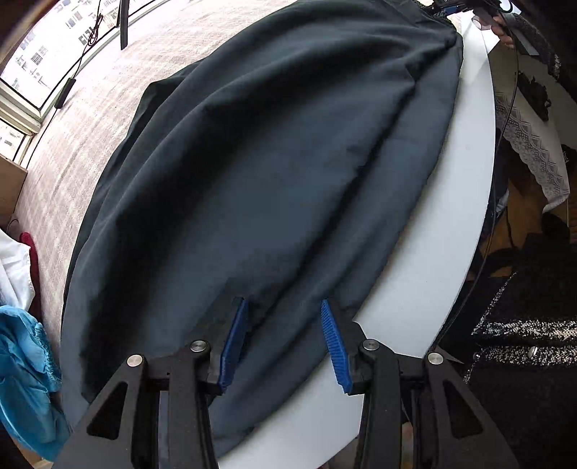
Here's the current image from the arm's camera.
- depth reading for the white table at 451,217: 11.5 cm.
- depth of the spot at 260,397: 10.5 cm.
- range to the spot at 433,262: 11.1 cm.
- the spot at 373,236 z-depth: 11.3 cm.
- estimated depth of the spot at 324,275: 11.3 cm.
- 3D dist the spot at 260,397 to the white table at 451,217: 16.2 cm.
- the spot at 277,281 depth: 11.1 cm.
